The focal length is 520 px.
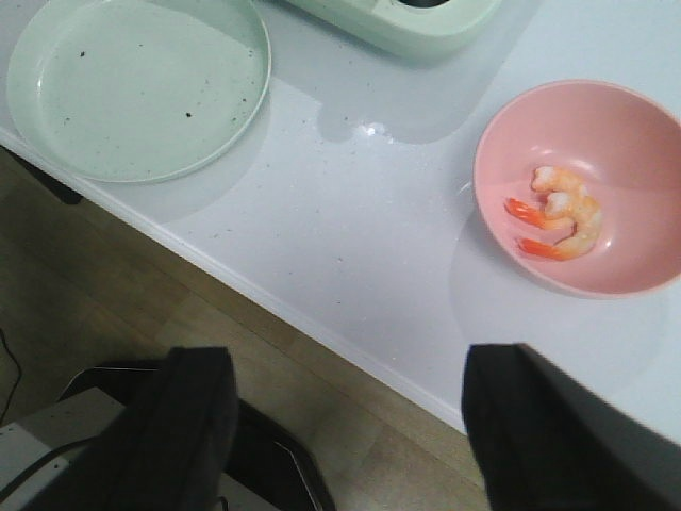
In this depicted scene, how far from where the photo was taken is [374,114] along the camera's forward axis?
38.1cm

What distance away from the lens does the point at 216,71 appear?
387 mm

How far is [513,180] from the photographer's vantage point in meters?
0.351

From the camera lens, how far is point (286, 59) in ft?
1.295

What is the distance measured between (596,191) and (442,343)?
0.143 metres

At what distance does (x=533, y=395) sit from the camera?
0.309 feet

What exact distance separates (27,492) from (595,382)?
0.607 m

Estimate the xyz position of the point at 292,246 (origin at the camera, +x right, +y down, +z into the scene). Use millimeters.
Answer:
(-30, 2, 350)

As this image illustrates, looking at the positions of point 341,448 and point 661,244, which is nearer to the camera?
point 661,244

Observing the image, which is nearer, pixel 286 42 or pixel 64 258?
pixel 286 42

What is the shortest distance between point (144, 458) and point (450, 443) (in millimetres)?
1060

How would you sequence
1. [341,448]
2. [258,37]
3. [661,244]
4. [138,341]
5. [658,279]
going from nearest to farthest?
[658,279], [661,244], [258,37], [341,448], [138,341]

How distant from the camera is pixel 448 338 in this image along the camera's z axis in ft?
1.087

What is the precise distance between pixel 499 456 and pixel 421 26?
29.9 centimetres

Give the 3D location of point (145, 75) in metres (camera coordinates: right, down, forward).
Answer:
(-0.141, -0.123, 0.388)

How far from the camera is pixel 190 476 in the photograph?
8.2 cm

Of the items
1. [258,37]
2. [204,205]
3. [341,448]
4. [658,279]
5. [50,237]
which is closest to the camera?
[658,279]

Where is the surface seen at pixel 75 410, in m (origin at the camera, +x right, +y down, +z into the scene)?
(-0.398, 0.254, 0.802)

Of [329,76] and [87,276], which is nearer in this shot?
[329,76]

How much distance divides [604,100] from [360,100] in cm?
16.0

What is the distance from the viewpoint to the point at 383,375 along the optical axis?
1.068 ft

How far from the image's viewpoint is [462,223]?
356 mm

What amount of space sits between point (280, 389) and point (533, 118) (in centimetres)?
87.8
